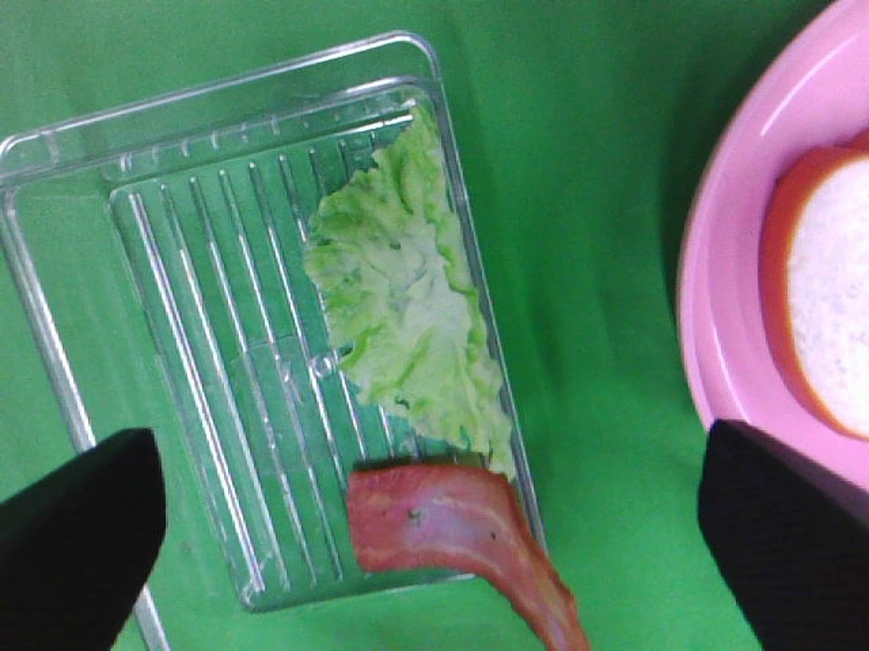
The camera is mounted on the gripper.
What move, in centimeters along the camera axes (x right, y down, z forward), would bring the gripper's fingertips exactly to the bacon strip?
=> 0.6, 5.2, 12.8
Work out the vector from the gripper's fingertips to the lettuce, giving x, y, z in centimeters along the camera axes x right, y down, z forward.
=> -1.1, -2.8, 11.8
